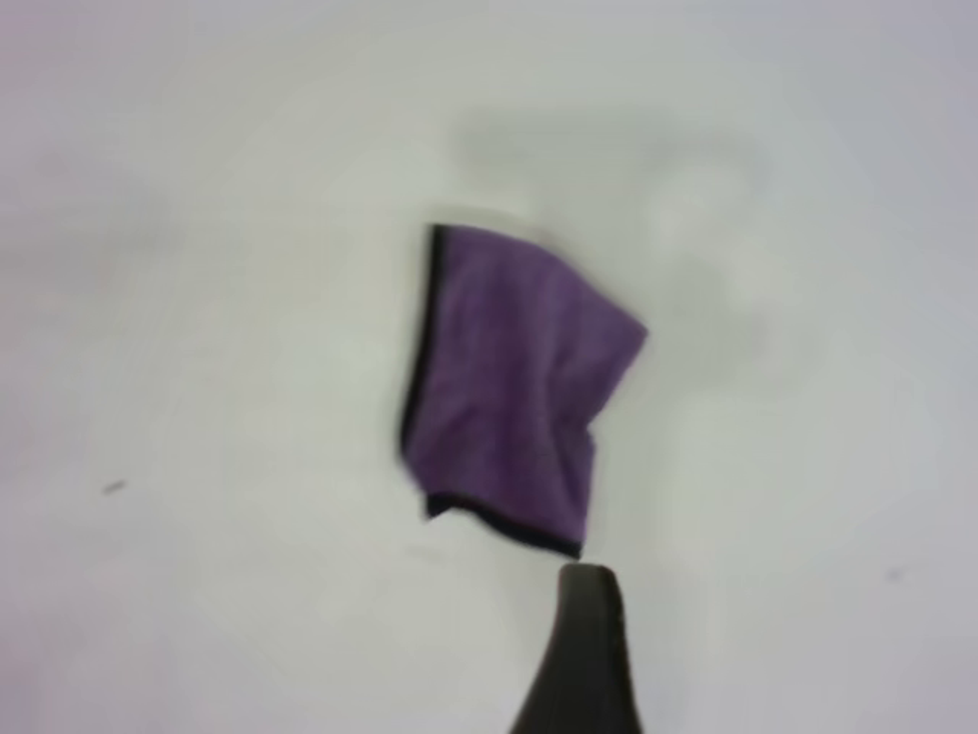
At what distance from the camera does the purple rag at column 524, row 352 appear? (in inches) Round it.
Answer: 16 in.
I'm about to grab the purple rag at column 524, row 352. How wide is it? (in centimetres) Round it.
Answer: 9 cm.
